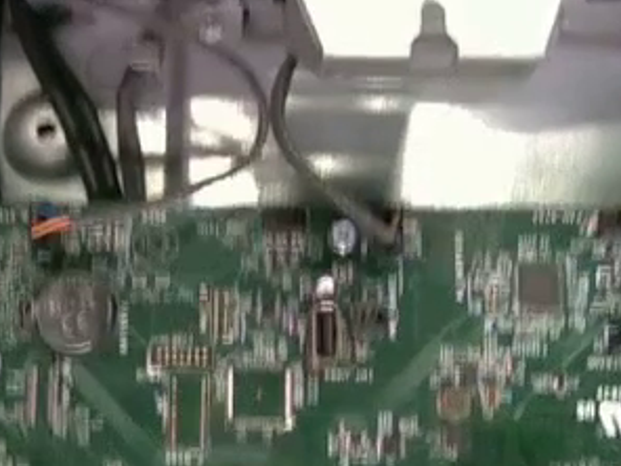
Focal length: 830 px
depth at the point at (275,59) (m):
0.25
Euclidean the point at (275,59)–the round coin battery at (70,311) (m):
0.10
farther from camera (the round coin battery at (70,311) vs the point at (584,68)):
point at (584,68)
depth at the point at (303,141) (m):
0.24
measured depth of the point at (13,238) (m):
0.22
the point at (19,269) to the point at (408,380) dist (m):
0.11
the point at (311,328) distance from lens (m):
0.22
the point at (19,269) camera depth (m):
0.22
